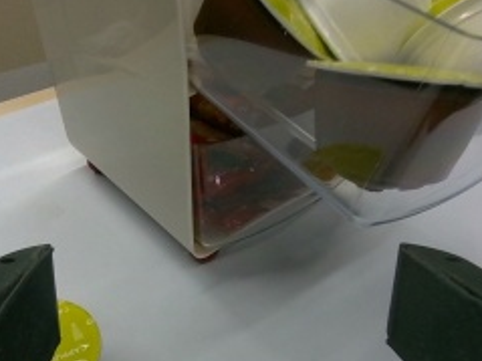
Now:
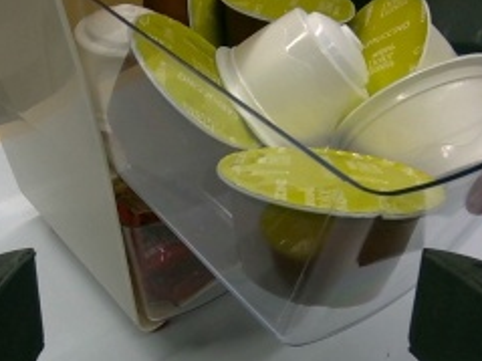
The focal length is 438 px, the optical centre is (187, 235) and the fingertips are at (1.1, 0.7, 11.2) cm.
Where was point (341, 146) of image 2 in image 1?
[407, 63]
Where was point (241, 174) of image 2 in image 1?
[331, 64]
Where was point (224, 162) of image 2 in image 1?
[314, 59]
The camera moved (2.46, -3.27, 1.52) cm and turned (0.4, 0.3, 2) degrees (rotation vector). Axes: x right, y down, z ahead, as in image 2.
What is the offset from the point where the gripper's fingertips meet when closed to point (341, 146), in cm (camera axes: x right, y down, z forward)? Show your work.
In image 1: (407, 63)
Lens distortion: small
Corrected for the turn = (407, 63) rotated by (-0.4, -0.3, -2) degrees = (397, 59)
Shift in y = 59 − 146 = -87 px
Pixels from centre = 59 − 235 = -176 px
Depth = (focal length × move down − pixels from centre × move ahead) ÷ shift = (438 × (-3.27) − (-176) × 1.52) ÷ (-87) = (-1432.26 − (-267.52)) ÷ (-87) = -1164.74 ÷ (-87) = 13.4 cm
Right of the camera = (x − centre x) × depth ÷ focal length = (341 − 187) × 13.4 ÷ 438 = 4.7 cm
Down from the camera = (y − centre y) × depth ÷ focal length = (146 − 235) × 13.4 ÷ 438 = -2.7 cm
From the fingertips = (right, down, depth) − fingertips = (4.7, -2.7, 13.4) − (1.1, 0.7, 11.2) = (3.6, -3.4, 2.2) cm
Would the fingertips close on that exact spot? no
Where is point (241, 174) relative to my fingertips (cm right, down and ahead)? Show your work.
In image 1: (331, 64)
Lens distortion: small
Corrected for the turn = (331, 64) rotated by (-0.4, -0.3, -2) degrees = (322, 63)
Shift in y = 63 − 174 = -111 px
Pixels from centre = 63 − 235 = -172 px
Depth = (focal length × move down − pixels from centre × move ahead) ÷ shift = (438 × (-3.27) − (-172) × 1.52) ÷ (-111) = (-1432.26 − (-261.44)) ÷ (-111) = -1170.82 ÷ (-111) = 10.5 cm
Right of the camera = (x − centre x) × depth ÷ focal length = (241 − 187) × 10.5 ÷ 438 = 1.3 cm
Down from the camera = (y − centre y) × depth ÷ focal length = (174 − 235) × 10.5 ÷ 438 = -1.5 cm
From the fingertips = (right, down, depth) − fingertips = (1.3, -1.5, 10.5) − (1.1, 0.7, 11.2) = (0.2, -2.2, -0.7) cm
Would the fingertips close on that exact spot? no
